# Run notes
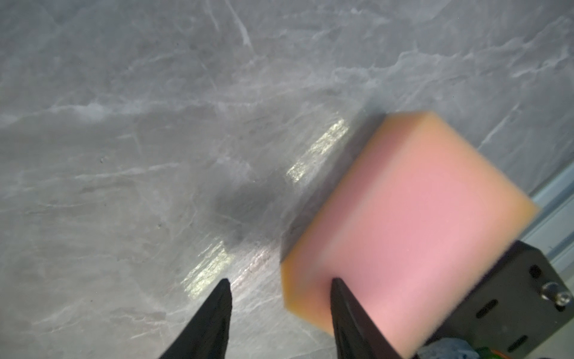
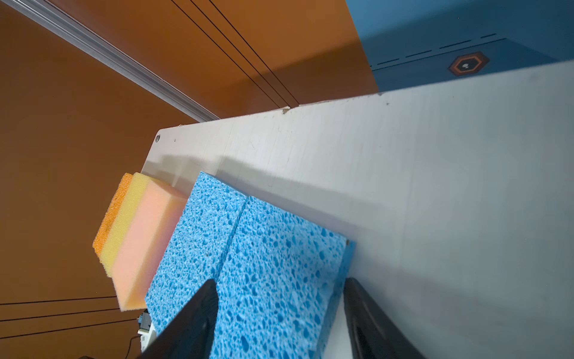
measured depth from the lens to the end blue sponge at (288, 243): 11.3 cm
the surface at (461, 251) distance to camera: 8.2 cm
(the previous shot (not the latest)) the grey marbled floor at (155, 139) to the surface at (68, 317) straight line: 11.6 cm
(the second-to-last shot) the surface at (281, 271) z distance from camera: 12.1 cm
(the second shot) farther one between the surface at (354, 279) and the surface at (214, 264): the surface at (214, 264)
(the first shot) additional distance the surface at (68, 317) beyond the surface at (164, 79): 2.2 cm
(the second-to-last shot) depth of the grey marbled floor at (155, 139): 10.2 cm
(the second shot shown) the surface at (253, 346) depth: 10.6 cm
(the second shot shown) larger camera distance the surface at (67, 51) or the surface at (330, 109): the surface at (67, 51)
